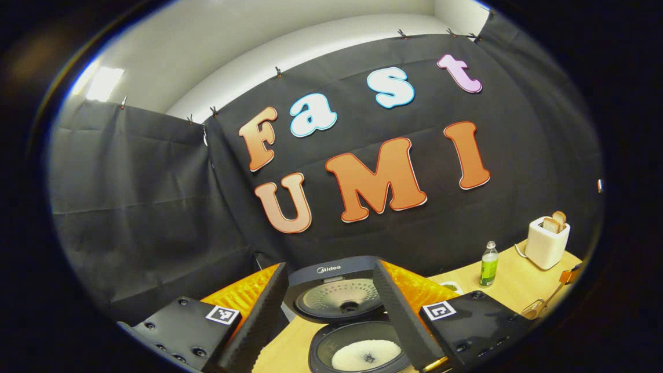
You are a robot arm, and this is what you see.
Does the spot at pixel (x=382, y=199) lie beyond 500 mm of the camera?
Yes.
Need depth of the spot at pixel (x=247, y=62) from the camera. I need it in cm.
Roughly 102.7 cm.
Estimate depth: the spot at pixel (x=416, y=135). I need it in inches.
Roughly 27.0 in.
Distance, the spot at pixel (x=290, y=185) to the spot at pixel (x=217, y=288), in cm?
Roughly 71.1 cm.
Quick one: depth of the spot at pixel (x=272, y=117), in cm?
Roughly 93.9 cm.
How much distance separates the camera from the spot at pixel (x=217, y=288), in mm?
Roughly 646 mm.
